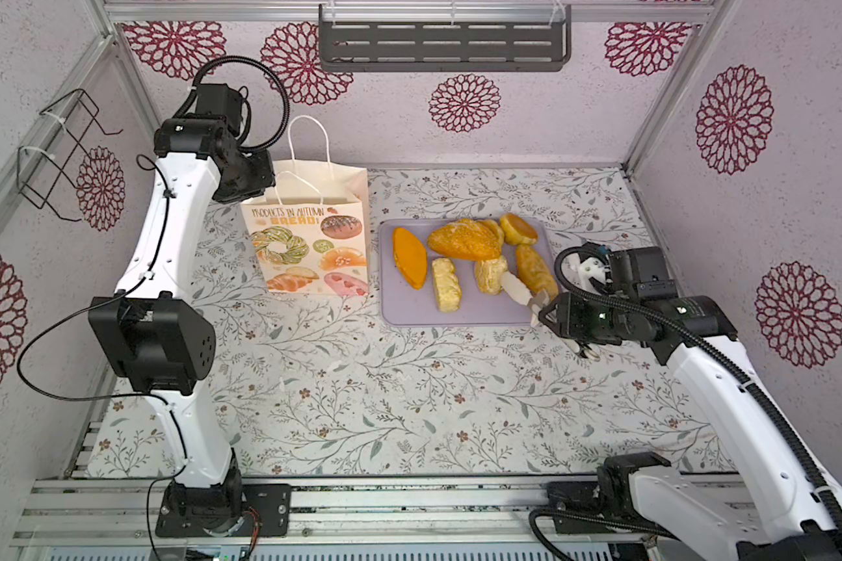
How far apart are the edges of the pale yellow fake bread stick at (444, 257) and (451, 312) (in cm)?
11.2
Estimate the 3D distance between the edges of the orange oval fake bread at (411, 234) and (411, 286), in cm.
11.0
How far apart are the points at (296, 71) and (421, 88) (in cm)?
28.5
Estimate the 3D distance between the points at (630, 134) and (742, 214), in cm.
36.0
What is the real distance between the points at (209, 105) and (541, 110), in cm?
80.8
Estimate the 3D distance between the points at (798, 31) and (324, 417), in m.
1.020
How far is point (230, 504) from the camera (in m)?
0.674
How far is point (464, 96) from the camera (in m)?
1.138
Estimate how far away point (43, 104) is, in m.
0.804
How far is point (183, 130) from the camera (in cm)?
58.3
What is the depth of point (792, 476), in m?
0.417
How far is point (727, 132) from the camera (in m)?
0.952
